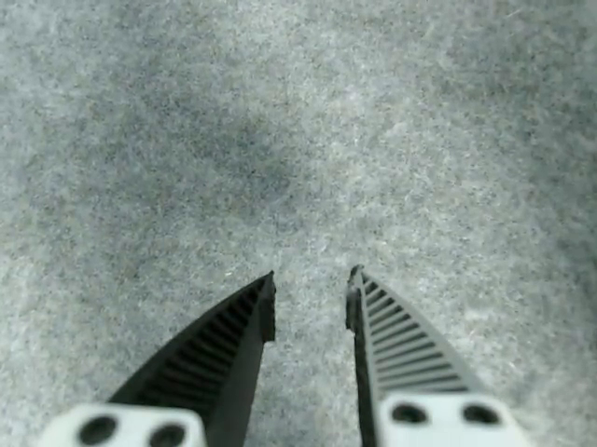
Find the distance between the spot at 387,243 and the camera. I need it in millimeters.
168 mm.
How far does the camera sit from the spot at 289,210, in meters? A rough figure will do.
0.17 m.
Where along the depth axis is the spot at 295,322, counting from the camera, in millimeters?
171 mm.
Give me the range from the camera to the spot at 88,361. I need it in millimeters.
179 mm.
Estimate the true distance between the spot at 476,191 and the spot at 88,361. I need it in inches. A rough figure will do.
7 in.
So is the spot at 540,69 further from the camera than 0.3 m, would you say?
No.
